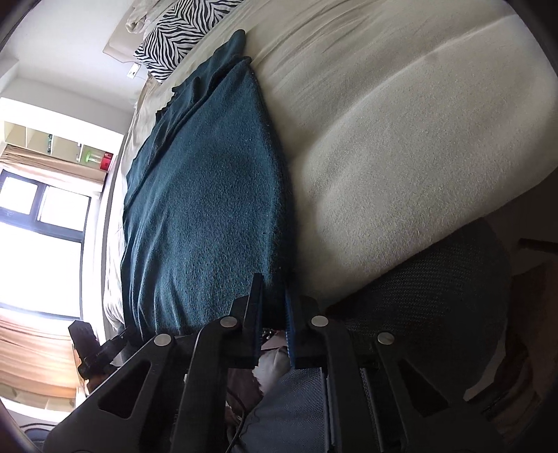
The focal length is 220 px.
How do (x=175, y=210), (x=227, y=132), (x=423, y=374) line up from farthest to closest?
(x=175, y=210) → (x=227, y=132) → (x=423, y=374)

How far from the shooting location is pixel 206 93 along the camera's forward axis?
309 millimetres

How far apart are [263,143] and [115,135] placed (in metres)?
2.44

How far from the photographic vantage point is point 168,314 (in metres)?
0.24

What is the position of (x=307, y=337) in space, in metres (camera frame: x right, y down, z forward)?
(0.013, 0.042, 0.071)

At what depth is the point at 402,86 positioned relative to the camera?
0.342 ft

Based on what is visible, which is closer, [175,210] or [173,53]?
[175,210]

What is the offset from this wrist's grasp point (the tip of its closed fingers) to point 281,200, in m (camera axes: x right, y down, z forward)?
(0.005, -0.053, 0.025)

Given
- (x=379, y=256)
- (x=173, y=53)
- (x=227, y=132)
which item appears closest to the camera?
(x=379, y=256)

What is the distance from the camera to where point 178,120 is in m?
0.36

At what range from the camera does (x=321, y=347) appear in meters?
0.07

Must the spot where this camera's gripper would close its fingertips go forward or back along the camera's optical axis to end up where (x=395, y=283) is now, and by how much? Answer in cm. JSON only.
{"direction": "back", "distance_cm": 2.7}

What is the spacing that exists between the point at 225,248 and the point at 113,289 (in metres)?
0.59

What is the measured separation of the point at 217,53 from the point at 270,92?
0.914 feet

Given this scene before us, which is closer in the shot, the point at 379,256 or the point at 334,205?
the point at 379,256

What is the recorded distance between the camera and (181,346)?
0.07 metres

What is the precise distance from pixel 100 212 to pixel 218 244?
230.0cm

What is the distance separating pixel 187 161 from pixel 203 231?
4.79 inches

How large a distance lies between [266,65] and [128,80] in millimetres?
2422

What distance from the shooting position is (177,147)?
1.104 feet

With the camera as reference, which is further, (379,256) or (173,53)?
(173,53)

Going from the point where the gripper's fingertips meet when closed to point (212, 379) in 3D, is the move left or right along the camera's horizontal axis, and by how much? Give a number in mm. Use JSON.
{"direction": "left", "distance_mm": 18}

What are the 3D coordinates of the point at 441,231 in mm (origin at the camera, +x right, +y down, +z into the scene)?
(84, 4, 84)

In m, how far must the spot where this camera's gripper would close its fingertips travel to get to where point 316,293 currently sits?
0.03

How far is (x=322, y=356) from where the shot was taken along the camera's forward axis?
6.2 centimetres

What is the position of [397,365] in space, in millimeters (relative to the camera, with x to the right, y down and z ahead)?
(40, 45, 49)

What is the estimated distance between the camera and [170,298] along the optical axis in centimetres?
24.6
